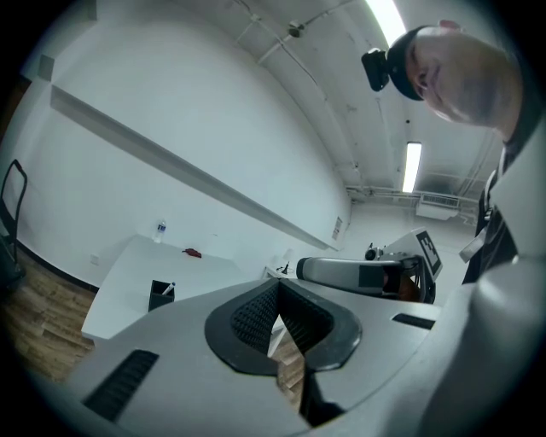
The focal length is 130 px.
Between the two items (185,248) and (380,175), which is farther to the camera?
(380,175)

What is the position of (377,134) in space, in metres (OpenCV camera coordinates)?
(1.620, -1.305, 1.490)

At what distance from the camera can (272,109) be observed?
4.011 feet

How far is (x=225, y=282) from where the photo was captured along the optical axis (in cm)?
85.0

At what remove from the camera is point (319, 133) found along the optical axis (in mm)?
1827

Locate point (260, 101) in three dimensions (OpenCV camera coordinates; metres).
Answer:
(-0.146, -1.246, 1.099)

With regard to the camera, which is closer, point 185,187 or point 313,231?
point 185,187

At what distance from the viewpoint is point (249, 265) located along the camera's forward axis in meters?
1.542

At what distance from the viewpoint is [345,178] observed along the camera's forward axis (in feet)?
8.755

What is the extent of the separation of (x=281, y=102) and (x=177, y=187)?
150.5cm

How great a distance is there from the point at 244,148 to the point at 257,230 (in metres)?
0.906

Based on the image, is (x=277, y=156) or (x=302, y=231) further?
(x=302, y=231)

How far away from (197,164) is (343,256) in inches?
146.04

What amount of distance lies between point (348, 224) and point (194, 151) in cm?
386.0

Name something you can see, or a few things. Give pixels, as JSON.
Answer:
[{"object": "holder", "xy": [158, 293]}]

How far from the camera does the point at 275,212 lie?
150.9 cm

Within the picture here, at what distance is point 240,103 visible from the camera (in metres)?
0.970

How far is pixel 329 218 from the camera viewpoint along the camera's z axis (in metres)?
2.517
